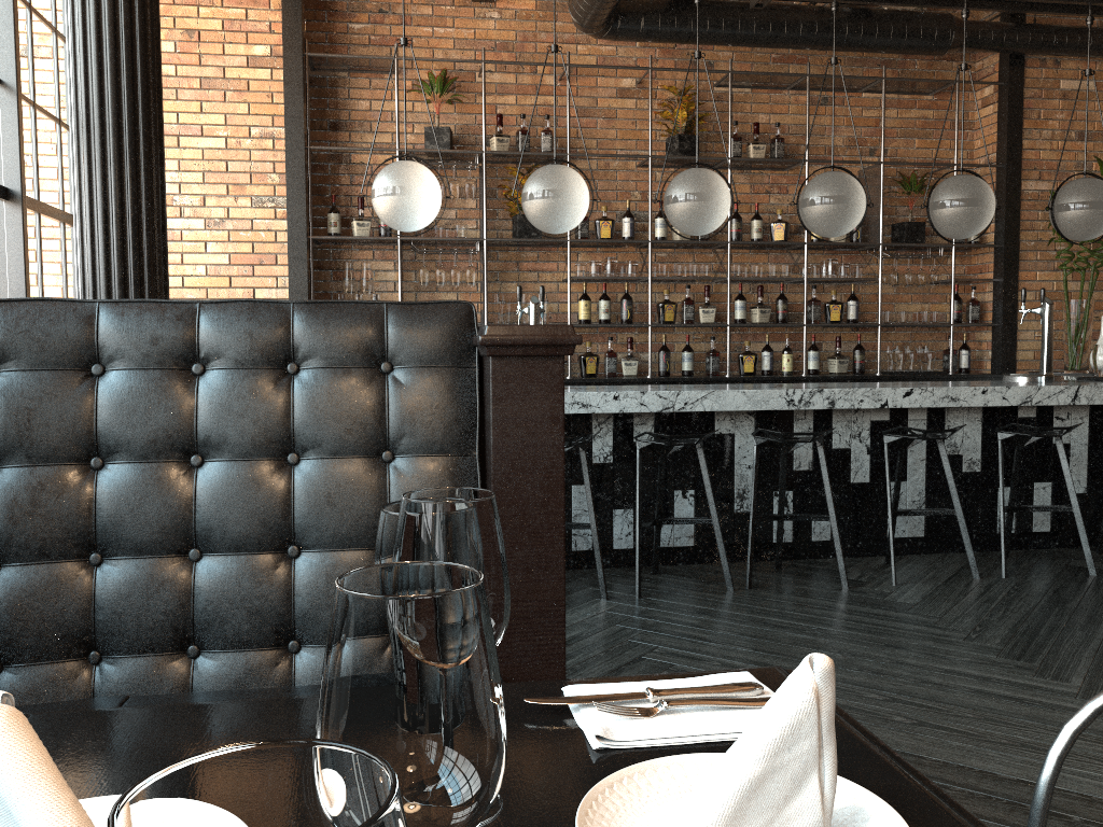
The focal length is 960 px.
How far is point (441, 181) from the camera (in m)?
6.44
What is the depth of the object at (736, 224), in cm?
677.2
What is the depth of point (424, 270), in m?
6.30
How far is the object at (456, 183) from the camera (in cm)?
634.3
